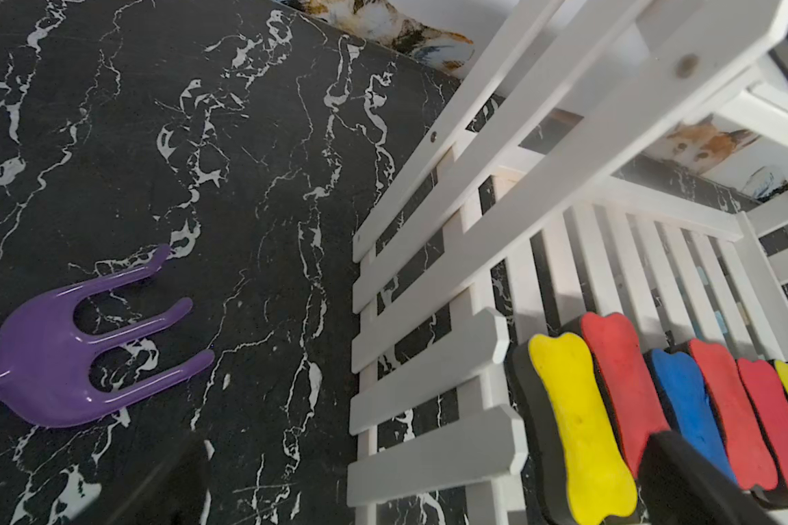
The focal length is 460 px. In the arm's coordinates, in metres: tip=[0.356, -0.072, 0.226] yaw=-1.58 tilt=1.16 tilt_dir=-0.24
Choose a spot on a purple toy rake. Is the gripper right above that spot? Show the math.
Purple toy rake: at (33, 374)
Spot straight below the gripper: (242, 520)
Error right in the image ≈ -0.116 m
Error up in the image ≈ 0.055 m
Image right, in the arm's axes = (cos(yaw), sin(yaw)) = (cos(-1.58), sin(-1.58)) = (-0.009, -1.000)
Image up, in the arm's axes = (-sin(yaw), cos(yaw)) = (1.000, -0.009)
Move = error right * image right + error up * image up = -0.116 * (-0.009, -1.000) + 0.055 * (1.000, -0.009) = (0.056, 0.116) m
Target = tip + move = (0.356, -0.072) + (0.056, 0.116) = (0.412, 0.044) m
Length of the move = sqrt(0.056^2 + 0.116^2) = 0.129 m
Lined up (within 0.02 m)? 0.129 >= 0.02, so no
